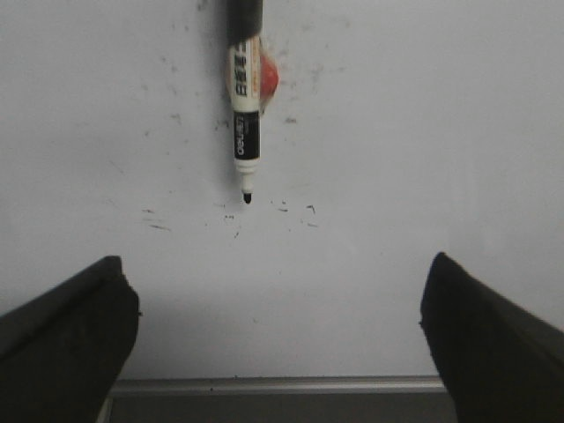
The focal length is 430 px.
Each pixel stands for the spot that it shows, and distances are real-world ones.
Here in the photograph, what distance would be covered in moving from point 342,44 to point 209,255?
0.548ft

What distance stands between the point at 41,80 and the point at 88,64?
0.098 ft

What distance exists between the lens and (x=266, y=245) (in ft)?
0.999

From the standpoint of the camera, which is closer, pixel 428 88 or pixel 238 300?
pixel 428 88

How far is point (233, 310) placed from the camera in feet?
1.087

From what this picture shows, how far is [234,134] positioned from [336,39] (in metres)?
0.078

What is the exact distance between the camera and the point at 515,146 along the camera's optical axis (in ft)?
0.898

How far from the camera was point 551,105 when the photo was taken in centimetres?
26.3

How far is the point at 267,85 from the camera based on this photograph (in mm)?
238

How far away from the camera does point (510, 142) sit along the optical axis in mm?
272

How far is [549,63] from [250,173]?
185 millimetres

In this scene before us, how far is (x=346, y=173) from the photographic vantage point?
28.0cm

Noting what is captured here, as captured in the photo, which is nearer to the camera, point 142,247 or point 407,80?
point 407,80

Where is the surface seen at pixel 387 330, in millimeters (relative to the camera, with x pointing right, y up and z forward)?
(81, -107, 337)

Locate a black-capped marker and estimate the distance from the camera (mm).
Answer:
[245, 98], 228 mm

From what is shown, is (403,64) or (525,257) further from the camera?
(525,257)

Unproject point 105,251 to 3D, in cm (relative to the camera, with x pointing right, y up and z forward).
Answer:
(-12.5, -4.2, 30.6)

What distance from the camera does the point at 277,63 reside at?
0.246 metres

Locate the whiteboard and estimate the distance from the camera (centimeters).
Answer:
[423,132], 27.0 centimeters
